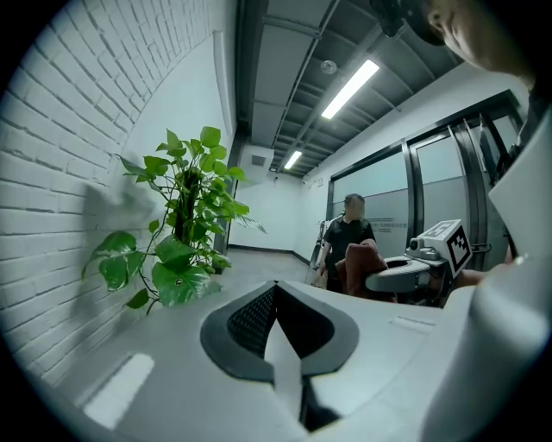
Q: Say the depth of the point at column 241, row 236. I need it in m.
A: 4.55 metres
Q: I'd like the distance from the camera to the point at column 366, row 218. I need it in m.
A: 2.13 metres
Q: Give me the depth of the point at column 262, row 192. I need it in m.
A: 4.82 metres
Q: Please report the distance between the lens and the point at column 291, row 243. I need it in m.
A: 4.90 metres
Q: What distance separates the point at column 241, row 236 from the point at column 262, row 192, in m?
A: 1.81 metres
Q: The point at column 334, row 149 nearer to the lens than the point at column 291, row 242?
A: Yep
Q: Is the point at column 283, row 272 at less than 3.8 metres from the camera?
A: Yep
